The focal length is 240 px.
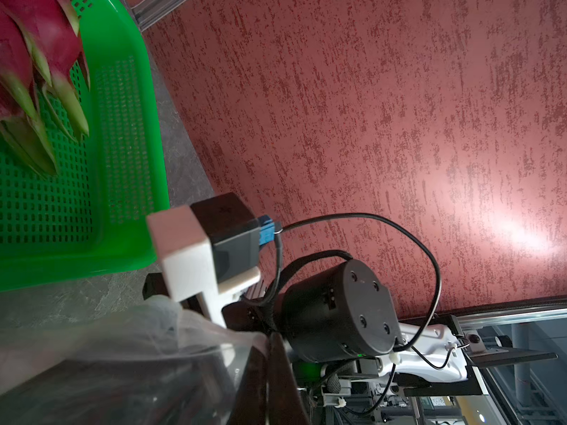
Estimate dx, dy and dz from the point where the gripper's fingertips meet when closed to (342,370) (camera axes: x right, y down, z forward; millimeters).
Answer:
(60, 87, 130)

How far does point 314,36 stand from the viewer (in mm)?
545

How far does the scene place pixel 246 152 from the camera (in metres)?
0.668

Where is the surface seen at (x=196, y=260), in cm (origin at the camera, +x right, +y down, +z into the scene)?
(-3.7, 1.9, 9.7)

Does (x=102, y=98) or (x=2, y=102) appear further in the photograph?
(x=102, y=98)

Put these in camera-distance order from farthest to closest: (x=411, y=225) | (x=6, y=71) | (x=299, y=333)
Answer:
(x=411, y=225) → (x=6, y=71) → (x=299, y=333)

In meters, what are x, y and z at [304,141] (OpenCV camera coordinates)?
(0.053, -0.175, 0.634)

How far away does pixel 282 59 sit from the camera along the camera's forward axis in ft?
1.871

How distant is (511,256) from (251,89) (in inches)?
31.65

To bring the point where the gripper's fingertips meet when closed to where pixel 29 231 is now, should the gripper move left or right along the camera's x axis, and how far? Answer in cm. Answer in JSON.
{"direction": "left", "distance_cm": 28.0}

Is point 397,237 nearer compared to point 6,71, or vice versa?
point 6,71

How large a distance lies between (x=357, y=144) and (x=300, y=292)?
52.1 centimetres

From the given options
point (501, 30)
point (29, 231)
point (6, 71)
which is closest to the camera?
point (6, 71)

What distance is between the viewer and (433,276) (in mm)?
736

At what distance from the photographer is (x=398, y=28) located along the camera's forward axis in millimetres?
523

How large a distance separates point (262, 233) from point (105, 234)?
311mm

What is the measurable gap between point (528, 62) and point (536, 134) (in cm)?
14.7

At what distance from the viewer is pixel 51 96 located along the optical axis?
0.287 m

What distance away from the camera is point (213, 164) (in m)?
0.695

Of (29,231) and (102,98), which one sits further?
(102,98)

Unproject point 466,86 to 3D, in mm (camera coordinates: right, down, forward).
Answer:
(396, -258, 548)

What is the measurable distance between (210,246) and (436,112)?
0.649m

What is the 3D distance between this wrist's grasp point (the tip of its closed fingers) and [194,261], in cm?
4.3

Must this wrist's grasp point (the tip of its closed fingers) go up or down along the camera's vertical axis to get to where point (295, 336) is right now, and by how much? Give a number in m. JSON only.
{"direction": "down", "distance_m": 0.034}

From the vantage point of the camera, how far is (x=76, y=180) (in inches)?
12.06

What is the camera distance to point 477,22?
0.506m

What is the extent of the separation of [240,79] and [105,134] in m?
0.364
